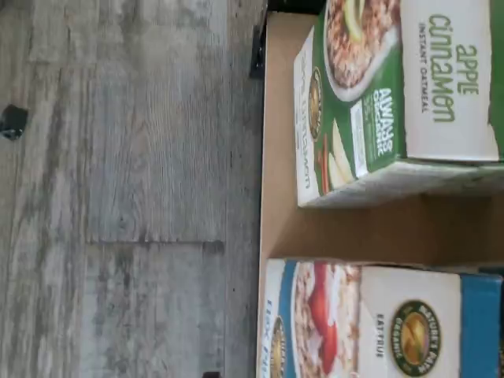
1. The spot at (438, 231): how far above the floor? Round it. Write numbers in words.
Eight centimetres
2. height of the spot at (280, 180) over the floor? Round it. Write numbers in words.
Eight centimetres
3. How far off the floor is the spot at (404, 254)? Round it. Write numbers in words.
Eight centimetres
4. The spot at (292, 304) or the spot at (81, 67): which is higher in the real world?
The spot at (292, 304)
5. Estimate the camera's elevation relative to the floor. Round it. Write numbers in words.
Forty-seven centimetres
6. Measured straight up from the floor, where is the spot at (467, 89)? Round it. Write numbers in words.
Twenty-eight centimetres
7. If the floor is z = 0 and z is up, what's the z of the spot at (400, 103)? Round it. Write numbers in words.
Twenty-eight centimetres
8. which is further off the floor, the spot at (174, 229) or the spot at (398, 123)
The spot at (398, 123)
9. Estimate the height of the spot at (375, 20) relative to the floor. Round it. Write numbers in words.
Twenty-seven centimetres
